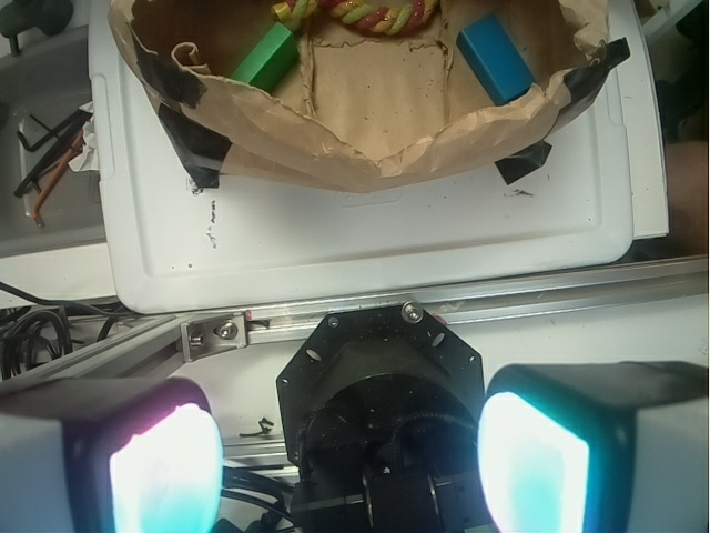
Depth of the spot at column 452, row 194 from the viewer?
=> ~25.9 cm
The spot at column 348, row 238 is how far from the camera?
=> ~26.1 cm
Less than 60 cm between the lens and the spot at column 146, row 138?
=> Yes
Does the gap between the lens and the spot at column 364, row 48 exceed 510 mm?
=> No
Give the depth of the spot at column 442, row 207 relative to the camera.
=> ~25.9 cm
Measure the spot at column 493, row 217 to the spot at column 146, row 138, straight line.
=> ~25.9 cm
